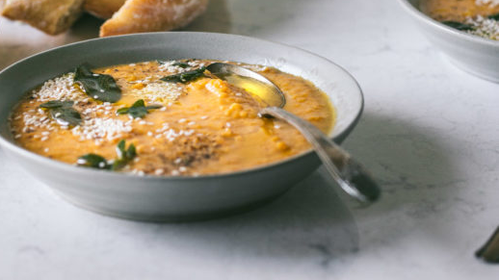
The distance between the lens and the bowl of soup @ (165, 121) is 77 centimetres.
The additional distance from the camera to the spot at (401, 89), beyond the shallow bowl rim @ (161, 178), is 23 centimetres.
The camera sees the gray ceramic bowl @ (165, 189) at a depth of 70 centimetres.
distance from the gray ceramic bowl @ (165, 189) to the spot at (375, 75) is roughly 29 centimetres
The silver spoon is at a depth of 72 centimetres.
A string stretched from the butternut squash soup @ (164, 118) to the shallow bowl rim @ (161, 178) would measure 9 centimetres.
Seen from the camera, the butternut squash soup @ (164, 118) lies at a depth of 77 centimetres.
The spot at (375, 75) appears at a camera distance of 95 centimetres.
